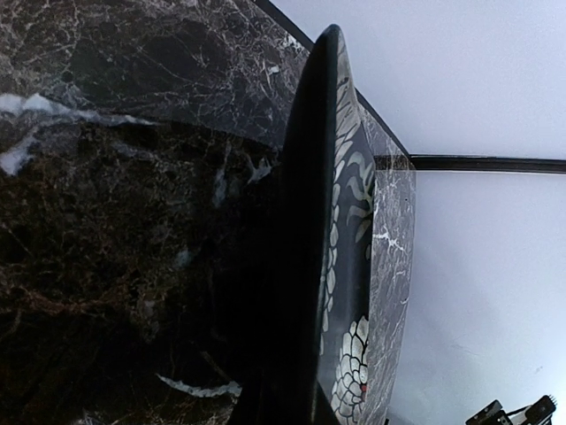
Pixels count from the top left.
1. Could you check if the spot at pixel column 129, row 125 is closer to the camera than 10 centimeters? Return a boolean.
true
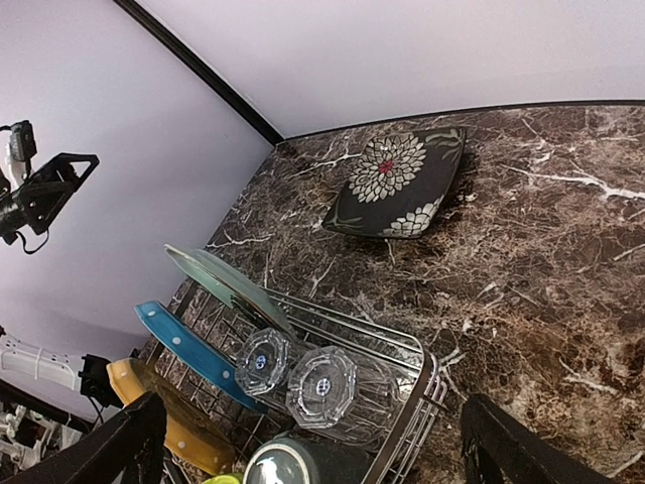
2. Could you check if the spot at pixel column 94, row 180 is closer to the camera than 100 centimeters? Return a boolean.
true
